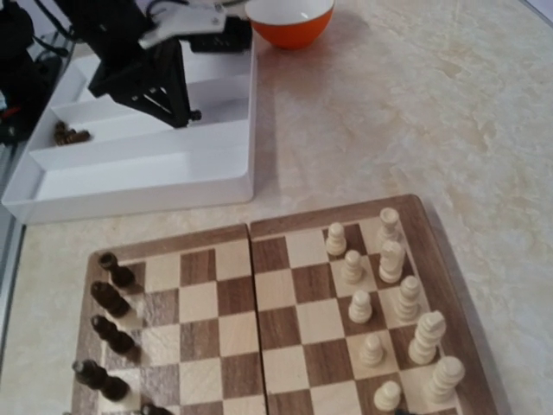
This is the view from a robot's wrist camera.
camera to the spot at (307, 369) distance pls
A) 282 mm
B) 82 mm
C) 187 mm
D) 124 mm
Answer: A)
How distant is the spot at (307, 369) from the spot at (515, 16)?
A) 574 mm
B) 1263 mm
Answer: A)
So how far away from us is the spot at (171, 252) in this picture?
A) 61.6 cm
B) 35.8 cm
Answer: B)
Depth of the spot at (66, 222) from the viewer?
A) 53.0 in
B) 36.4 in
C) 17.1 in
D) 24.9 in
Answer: C)
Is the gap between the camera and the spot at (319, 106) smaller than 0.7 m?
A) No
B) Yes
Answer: B)
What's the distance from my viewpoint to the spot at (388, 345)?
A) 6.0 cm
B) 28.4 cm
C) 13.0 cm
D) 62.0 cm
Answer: B)
